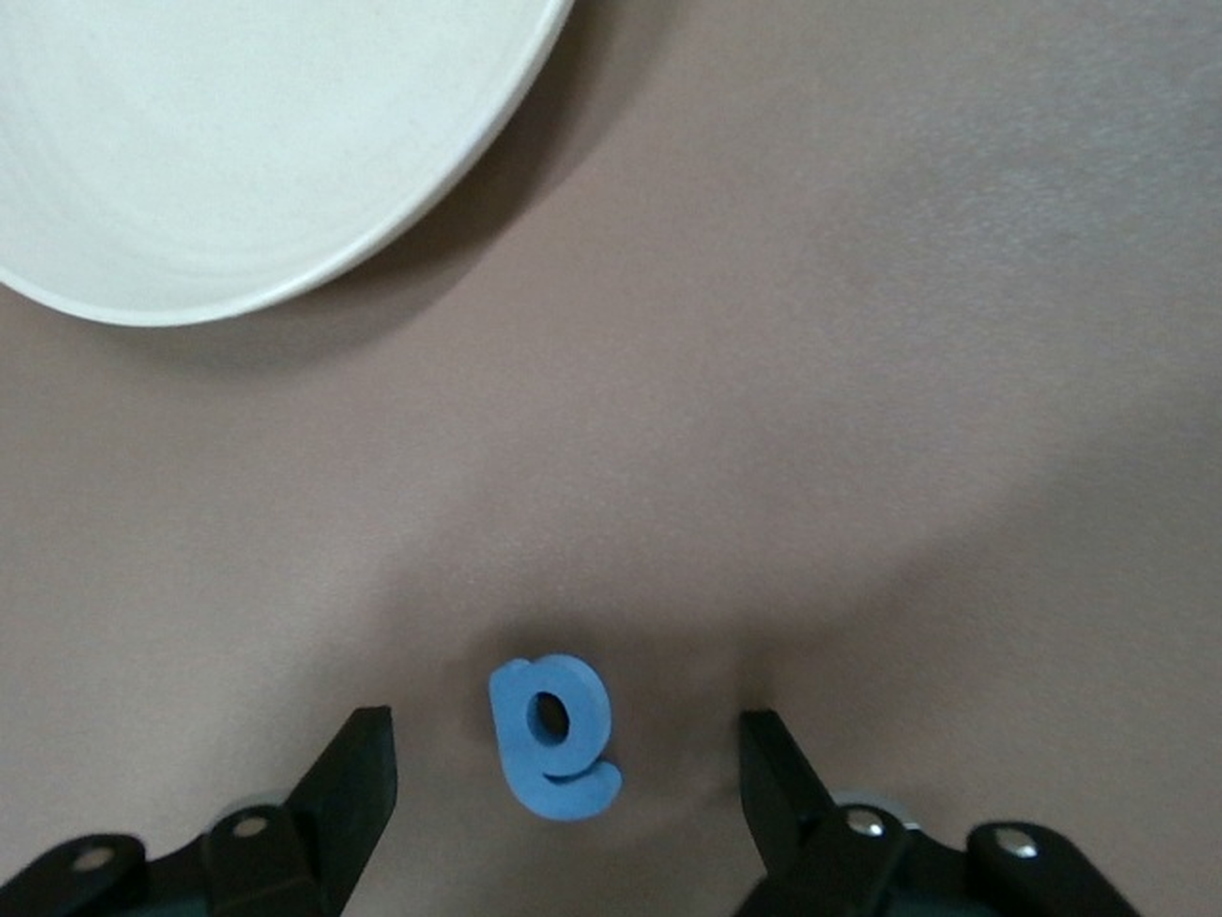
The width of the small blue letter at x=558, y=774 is 0.02 metres.
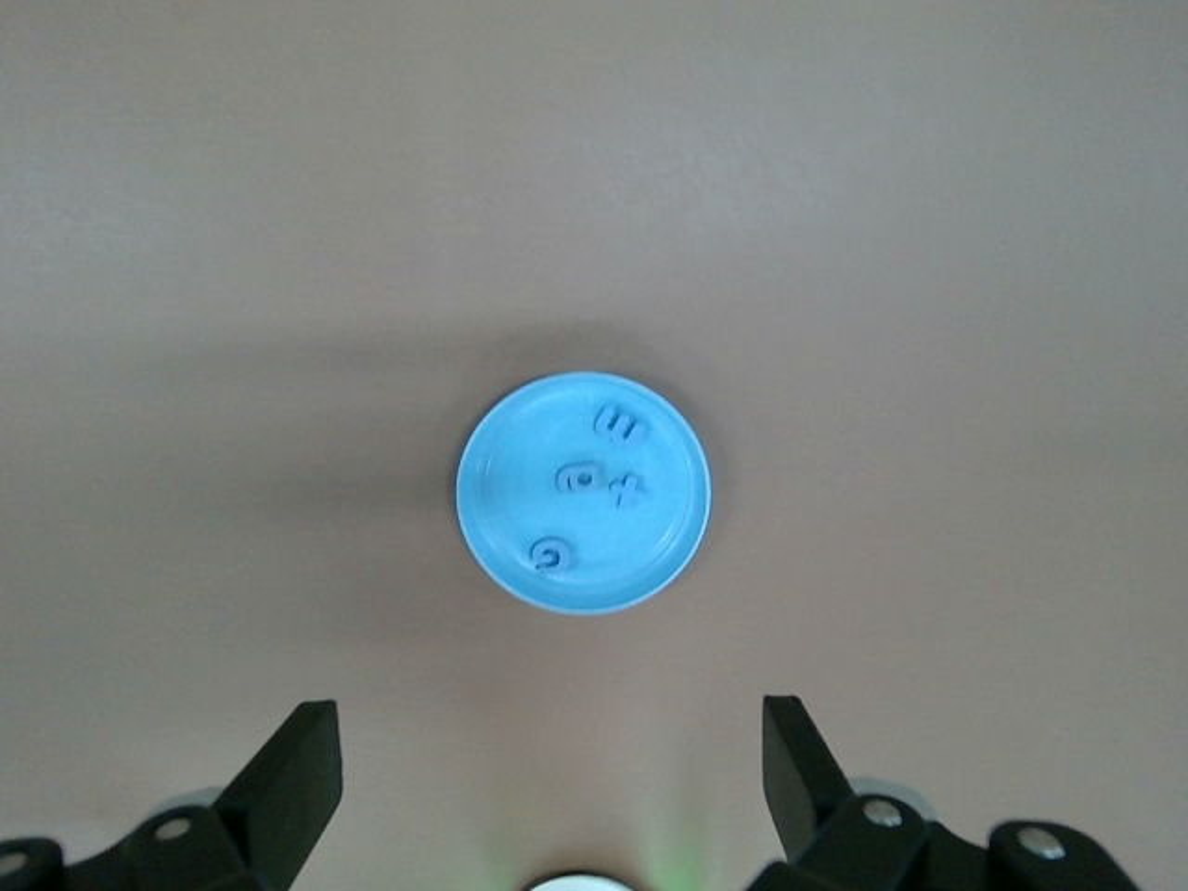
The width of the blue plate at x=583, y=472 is 0.20 metres.
